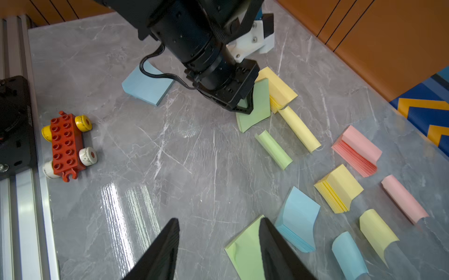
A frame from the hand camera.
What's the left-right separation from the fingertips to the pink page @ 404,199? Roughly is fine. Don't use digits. Right thirteen inches.
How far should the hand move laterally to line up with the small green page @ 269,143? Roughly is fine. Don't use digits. Right four inches.
